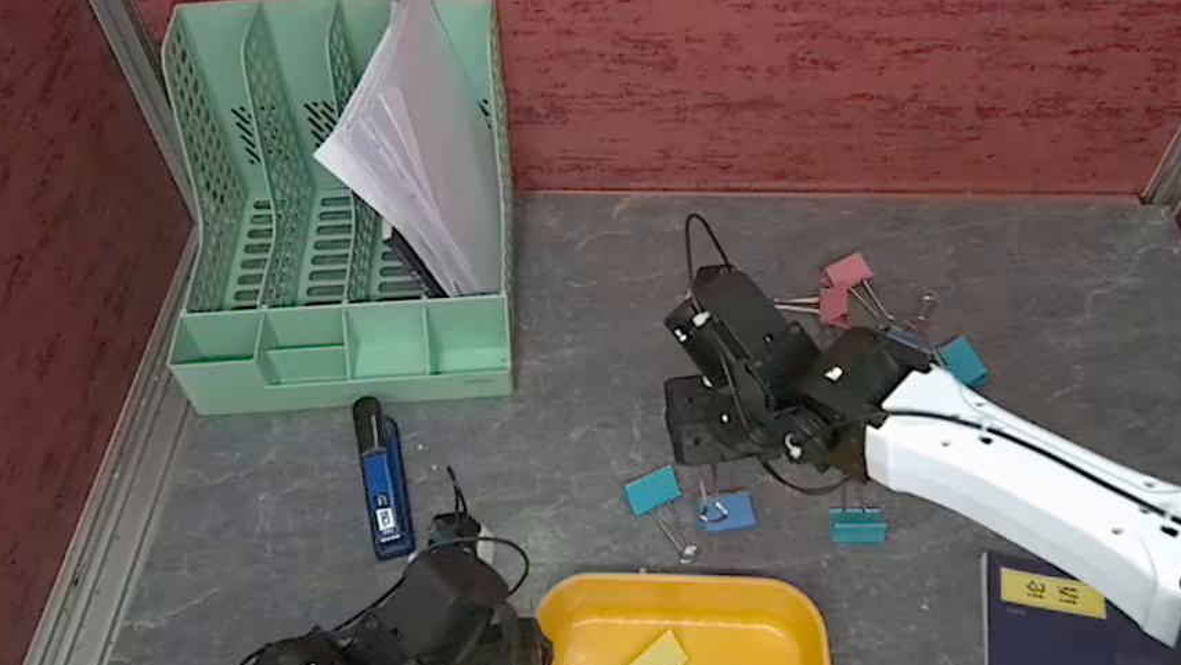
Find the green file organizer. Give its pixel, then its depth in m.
(295, 294), 1.120 m
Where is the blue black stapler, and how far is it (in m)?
(384, 457), 0.950 m
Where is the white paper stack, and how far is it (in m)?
(411, 148), 0.951 m
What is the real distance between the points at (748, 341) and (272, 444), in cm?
59.6
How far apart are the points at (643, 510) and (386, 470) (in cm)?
24.8
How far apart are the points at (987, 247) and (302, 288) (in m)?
0.797
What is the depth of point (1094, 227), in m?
1.215
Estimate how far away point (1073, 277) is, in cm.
116.1
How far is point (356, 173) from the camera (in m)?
0.906
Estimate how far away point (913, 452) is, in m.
0.548
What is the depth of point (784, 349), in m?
0.641
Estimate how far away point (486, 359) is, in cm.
106.2
